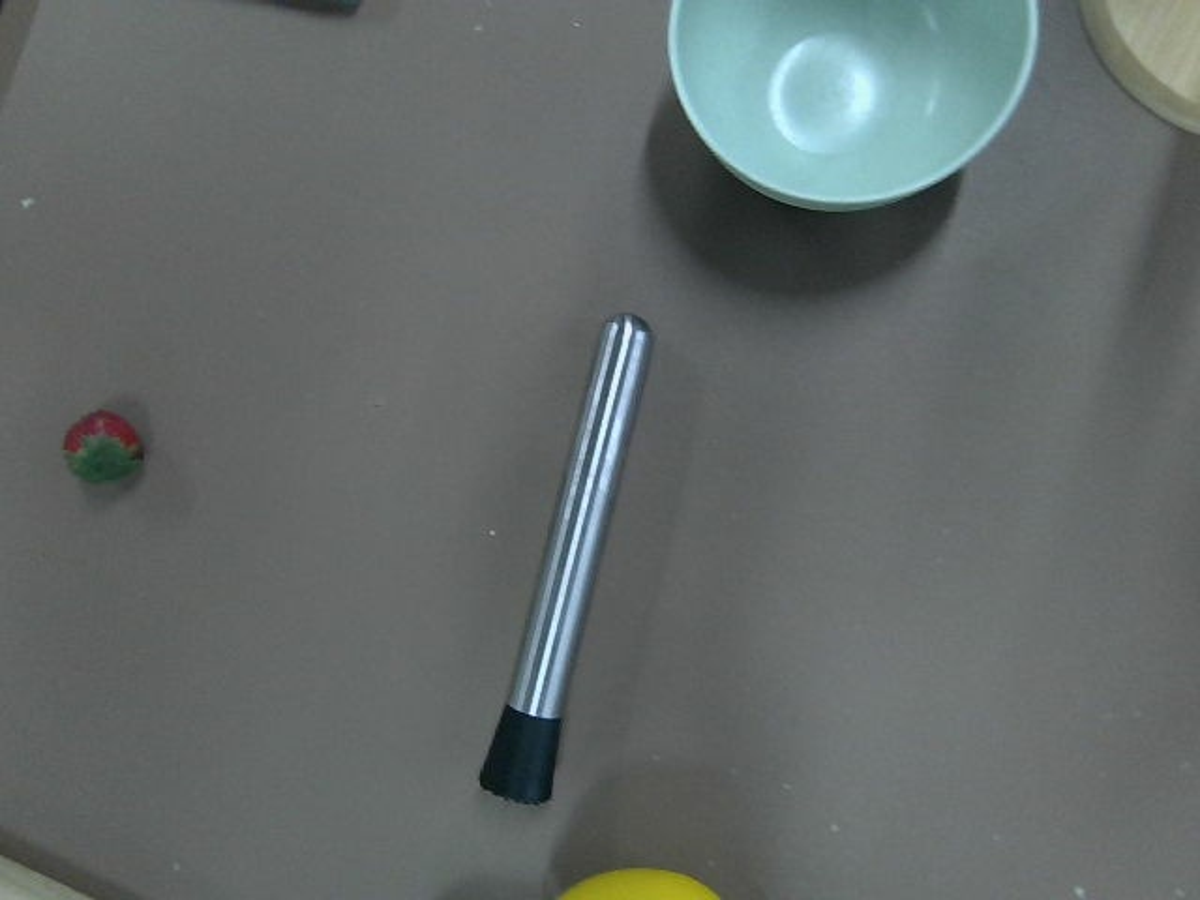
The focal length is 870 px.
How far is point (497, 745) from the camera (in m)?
0.36
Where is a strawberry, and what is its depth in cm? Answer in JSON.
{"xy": [102, 445], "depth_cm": 38.7}
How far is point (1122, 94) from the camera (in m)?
0.36
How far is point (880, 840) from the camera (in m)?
0.36
